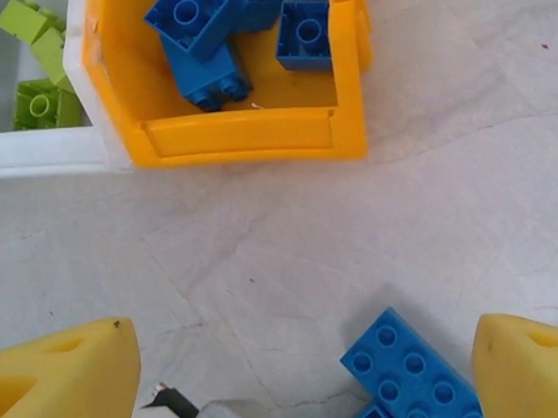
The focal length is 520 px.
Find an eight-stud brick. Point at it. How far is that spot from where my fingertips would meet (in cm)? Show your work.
Where the fingertips would meet: pixel (303, 344), depth ~ 9.3 cm
Eight-stud brick: pixel (413, 384), depth ~ 22.0 cm
Forward = object depth - fingertip depth = 22.0 - 9.3 = 12.7 cm
Right of the fingertips ~ 4.9 cm
Down from the fingertips ~ 6.6 cm
Straight-line distance = sqrt(forward**2 + right**2 + down**2) = sqrt(12.7**2 + 4.9**2 + 6.6**2) = 15.1 cm
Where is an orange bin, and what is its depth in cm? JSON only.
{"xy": [235, 137], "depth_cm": 23.9}
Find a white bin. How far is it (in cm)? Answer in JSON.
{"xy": [13, 149], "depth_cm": 27.0}
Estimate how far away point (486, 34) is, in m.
0.262
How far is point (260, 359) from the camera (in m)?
0.259
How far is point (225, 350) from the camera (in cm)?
26.4
